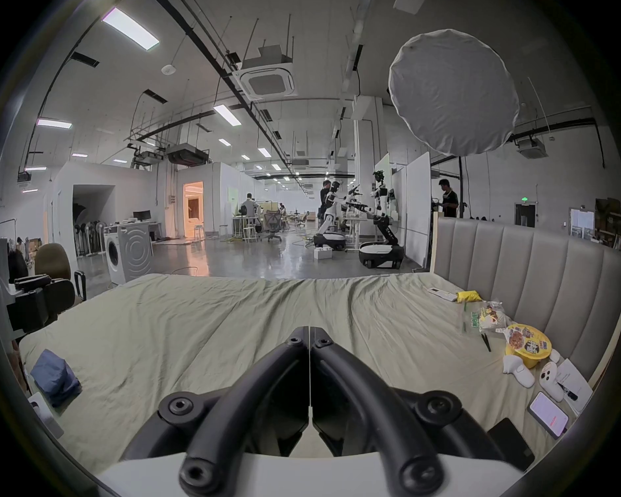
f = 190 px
* **camera range to pixel 177,181:** 628 centimetres
* **pixel 351,228 camera distance:** 465 centimetres
* **distance camera to pixel 299,165:** 745 centimetres
* **measured distance pixel 299,165 to pixel 308,240:** 397 centimetres
* **farther from lens, pixel 257,166 or pixel 308,240:** pixel 257,166
* **pixel 417,159 camera range:** 250 centimetres
